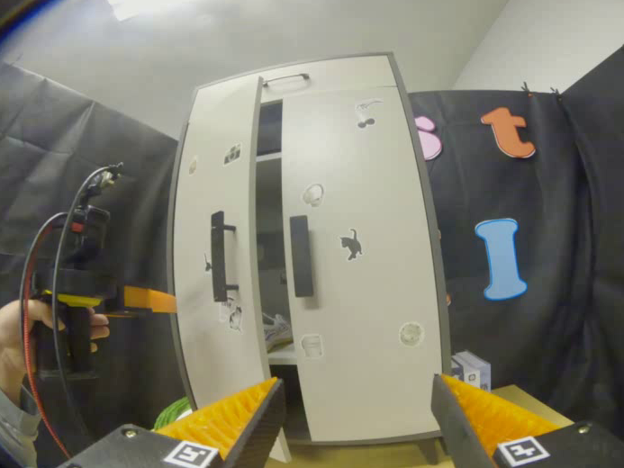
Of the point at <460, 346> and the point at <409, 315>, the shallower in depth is the point at <409, 315>.
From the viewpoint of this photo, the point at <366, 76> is 22 in away.
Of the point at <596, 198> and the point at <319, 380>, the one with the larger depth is the point at <596, 198>.
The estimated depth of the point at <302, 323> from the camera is 18 in.
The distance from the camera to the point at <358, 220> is 19 in.
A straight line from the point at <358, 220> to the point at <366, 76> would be 16 in long.
